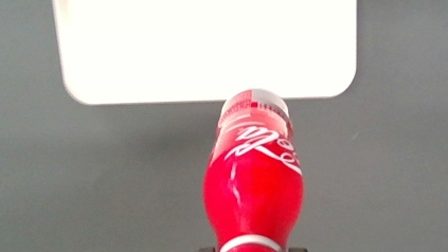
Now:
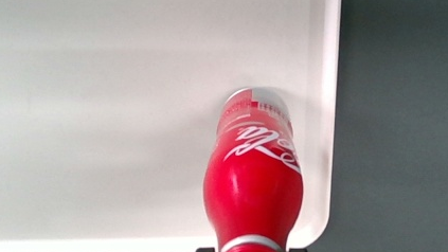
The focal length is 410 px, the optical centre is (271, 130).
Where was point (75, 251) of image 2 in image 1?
[194, 100]
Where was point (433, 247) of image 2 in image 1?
[423, 99]
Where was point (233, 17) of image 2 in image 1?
out of view
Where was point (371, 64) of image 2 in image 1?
out of view
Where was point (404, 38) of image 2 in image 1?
out of view
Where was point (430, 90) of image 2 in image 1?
out of view
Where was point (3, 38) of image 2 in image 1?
out of view
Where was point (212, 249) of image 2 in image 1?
on the gripper
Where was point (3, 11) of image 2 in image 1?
out of view
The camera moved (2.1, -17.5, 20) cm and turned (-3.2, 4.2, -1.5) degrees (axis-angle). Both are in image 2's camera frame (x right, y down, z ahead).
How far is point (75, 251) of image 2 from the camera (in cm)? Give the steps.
Same point in image 1: (194, 100)
Lens distortion: small
Without the rotation = (194, 100) rotated by (3.2, -4.2, 1.5) degrees = (163, 74)
Parallax in y = 74 - 251 = -177 px
Pixels from centre = 74 - 130 = -56 px
Depth = (focal length * move down - pixels from centre * move ahead) / parallax = (410 * (-17.5) - (-56) * 20) / (-177) = (-7175 - (-1120)) / (-177) = -6055 / (-177) = 34.2 cm
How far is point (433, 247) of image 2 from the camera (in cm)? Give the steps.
Same point in image 1: (423, 99)
Lens distortion: small
Without the rotation = (423, 99) rotated by (3.2, -4.2, 1.5) degrees = (391, 80)
Parallax in y = 80 - 247 = -167 px
Pixels from centre = 80 - 130 = -50 px
Depth = (focal length * move down - pixels from centre * move ahead) / parallax = (410 * (-17.5) - (-50) * 20) / (-167) = (-7175 - (-1000)) / (-167) = -6175 / (-167) = 37.0 cm
